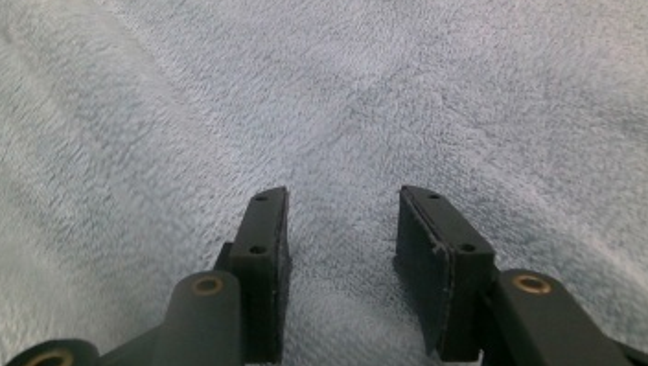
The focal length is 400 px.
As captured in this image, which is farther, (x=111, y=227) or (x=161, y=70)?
(x=161, y=70)

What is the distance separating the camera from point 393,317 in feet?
0.32

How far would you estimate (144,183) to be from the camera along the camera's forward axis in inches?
4.88

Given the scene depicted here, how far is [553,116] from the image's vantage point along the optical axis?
0.15 m

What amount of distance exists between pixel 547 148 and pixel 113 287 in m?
0.15

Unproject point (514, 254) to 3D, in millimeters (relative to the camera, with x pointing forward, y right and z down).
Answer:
(106, 50, 19)

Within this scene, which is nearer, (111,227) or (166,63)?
(111,227)

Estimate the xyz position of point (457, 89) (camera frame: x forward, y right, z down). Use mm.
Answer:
(154, 50, -35)

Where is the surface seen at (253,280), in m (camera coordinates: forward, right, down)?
(0.072, -0.013, 0.018)

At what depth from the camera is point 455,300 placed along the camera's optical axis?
0.07 m

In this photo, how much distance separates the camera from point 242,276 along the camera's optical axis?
0.07m

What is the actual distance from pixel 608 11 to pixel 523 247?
131 mm

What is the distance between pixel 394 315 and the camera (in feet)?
0.32

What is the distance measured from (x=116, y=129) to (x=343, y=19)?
10.3 centimetres

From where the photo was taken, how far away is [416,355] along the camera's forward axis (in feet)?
0.30

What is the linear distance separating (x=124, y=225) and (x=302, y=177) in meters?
0.06

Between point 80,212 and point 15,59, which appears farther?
point 15,59

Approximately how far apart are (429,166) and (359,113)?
0.105 ft

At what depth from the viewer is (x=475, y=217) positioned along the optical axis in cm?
11.4

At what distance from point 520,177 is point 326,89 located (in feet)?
0.24

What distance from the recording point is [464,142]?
5.17 inches
